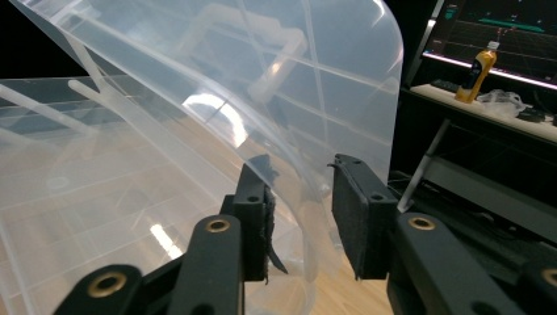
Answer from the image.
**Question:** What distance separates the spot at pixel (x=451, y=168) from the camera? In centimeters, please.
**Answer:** 147.2

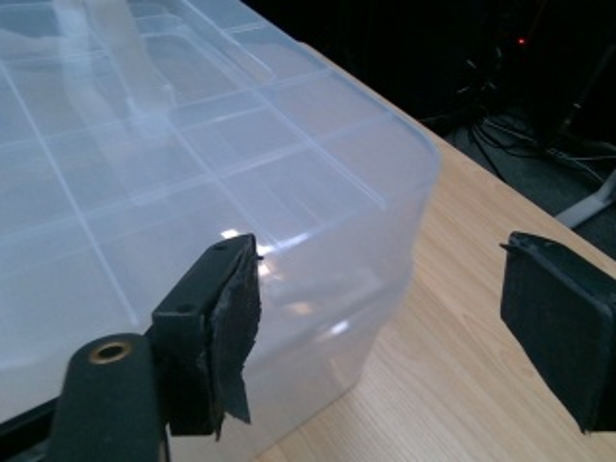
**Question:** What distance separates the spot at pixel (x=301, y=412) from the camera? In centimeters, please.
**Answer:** 24.8

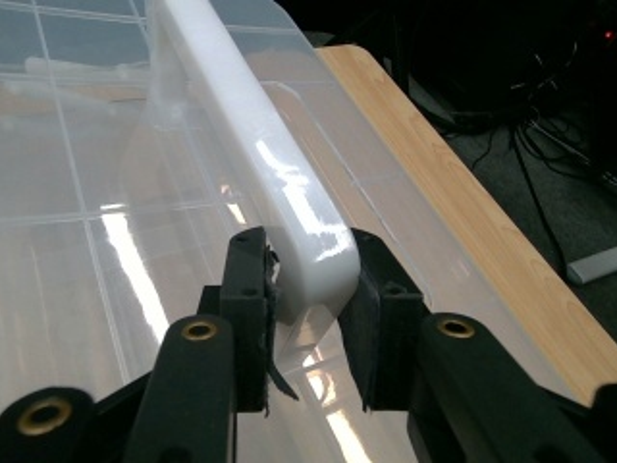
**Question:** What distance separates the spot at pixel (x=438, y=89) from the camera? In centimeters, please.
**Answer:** 163.8

